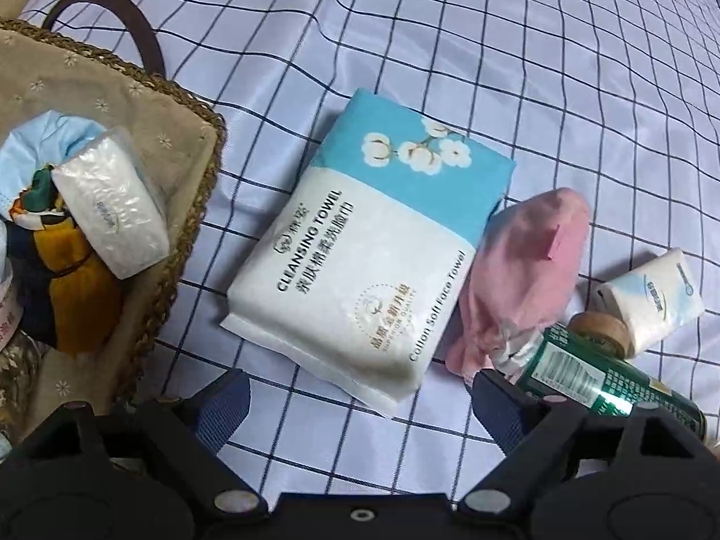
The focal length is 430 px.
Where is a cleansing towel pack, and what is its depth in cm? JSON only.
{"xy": [369, 252], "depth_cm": 19.2}
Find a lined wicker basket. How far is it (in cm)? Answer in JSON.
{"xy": [92, 93], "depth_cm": 16.3}
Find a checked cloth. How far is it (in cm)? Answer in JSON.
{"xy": [474, 47], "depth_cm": 27.1}
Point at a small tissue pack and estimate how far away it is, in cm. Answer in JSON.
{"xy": [652, 298], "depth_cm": 21.6}
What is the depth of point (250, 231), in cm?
24.4
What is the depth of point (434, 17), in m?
0.276
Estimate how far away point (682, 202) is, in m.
0.257
